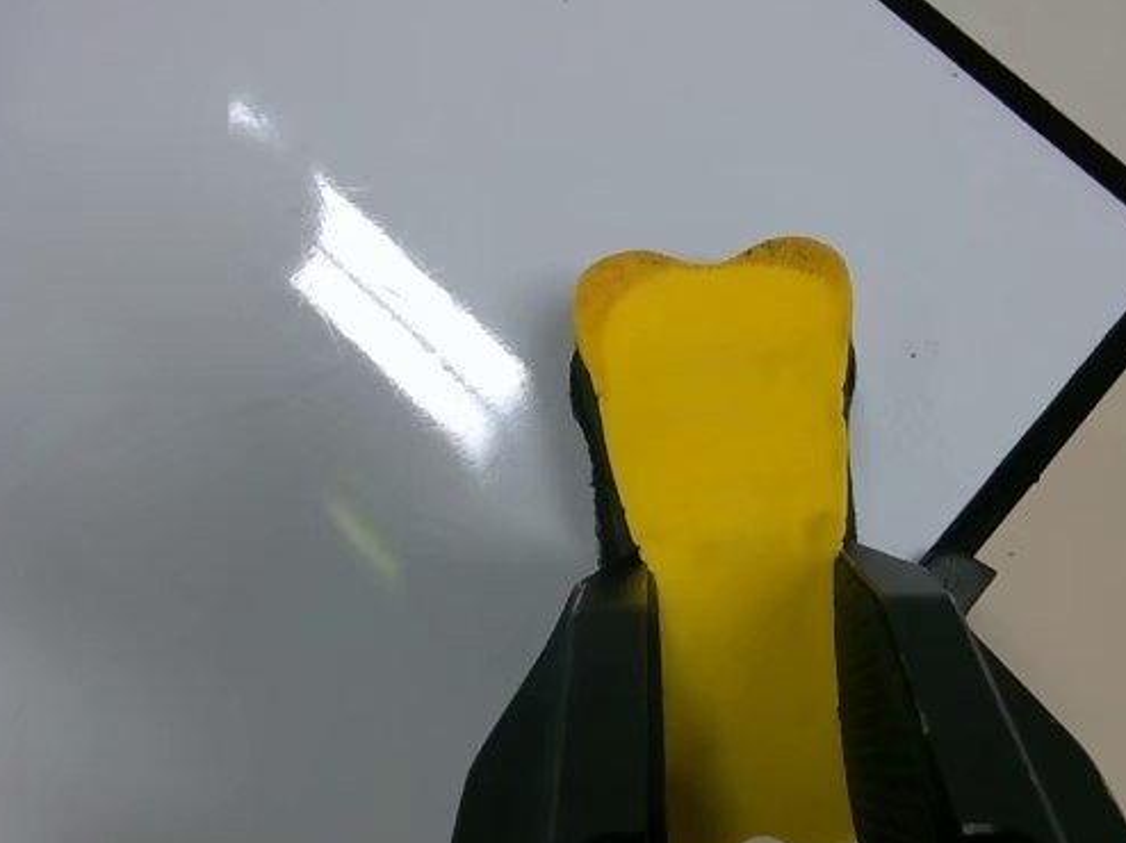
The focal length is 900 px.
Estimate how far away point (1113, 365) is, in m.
0.138
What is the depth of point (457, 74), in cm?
12.6
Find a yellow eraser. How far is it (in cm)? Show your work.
Pixel: (730, 547)
Edge pixels: (710, 263), (755, 838)
Size in the image = √((755 − 710)² + (838 − 263)²) = 577 px
Real size ≈ 6.3 cm
Depth = focal length × real size / size in the image = 900 × 6.3 / 577 = 9.8 cm
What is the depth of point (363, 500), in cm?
11.7
